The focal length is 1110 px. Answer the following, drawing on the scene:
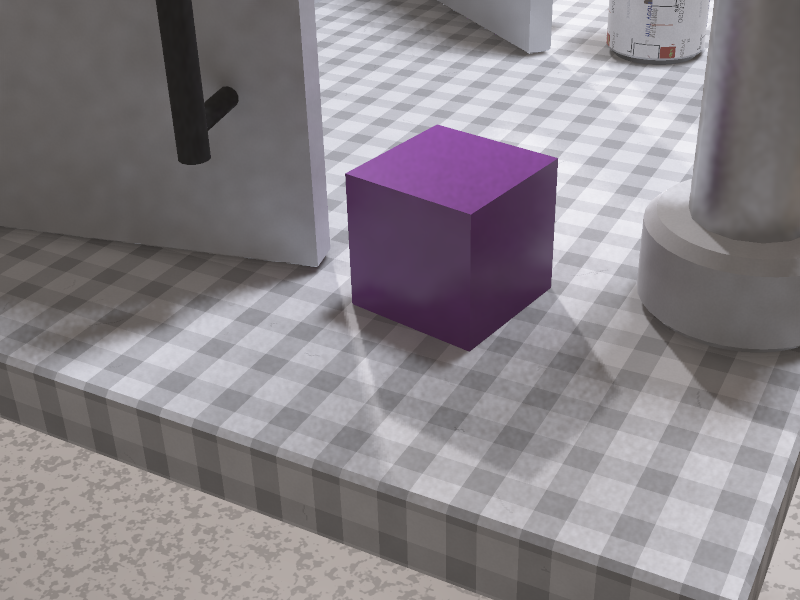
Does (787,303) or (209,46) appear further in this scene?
(209,46)

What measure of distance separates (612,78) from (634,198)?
0.462 feet

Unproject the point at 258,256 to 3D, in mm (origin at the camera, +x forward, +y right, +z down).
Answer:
(419, -53, -16)

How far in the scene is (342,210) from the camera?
459mm

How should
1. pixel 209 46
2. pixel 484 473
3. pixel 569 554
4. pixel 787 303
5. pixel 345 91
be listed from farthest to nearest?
pixel 345 91, pixel 209 46, pixel 787 303, pixel 484 473, pixel 569 554

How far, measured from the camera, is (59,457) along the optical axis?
132.5 cm

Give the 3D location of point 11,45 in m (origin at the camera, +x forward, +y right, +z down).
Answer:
(0.402, -0.141, -0.092)

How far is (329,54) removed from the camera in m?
0.624

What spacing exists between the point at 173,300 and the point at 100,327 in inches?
1.11

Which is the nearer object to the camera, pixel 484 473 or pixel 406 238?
pixel 484 473

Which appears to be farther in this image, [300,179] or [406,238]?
[300,179]

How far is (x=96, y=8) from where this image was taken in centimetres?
38.4

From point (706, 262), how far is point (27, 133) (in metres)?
0.253

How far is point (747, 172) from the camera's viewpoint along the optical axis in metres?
0.344

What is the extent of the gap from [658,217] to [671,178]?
0.112 m

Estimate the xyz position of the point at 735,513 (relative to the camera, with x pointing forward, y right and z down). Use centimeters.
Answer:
(30.0, 9.1, 5.8)

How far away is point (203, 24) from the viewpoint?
376 mm

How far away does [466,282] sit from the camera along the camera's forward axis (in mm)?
355

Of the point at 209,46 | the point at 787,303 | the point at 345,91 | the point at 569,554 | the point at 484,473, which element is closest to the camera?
the point at 569,554

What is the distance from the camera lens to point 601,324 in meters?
0.381

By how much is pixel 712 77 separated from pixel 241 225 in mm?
176

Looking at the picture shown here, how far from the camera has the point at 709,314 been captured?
0.358m

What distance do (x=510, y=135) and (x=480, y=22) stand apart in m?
0.156
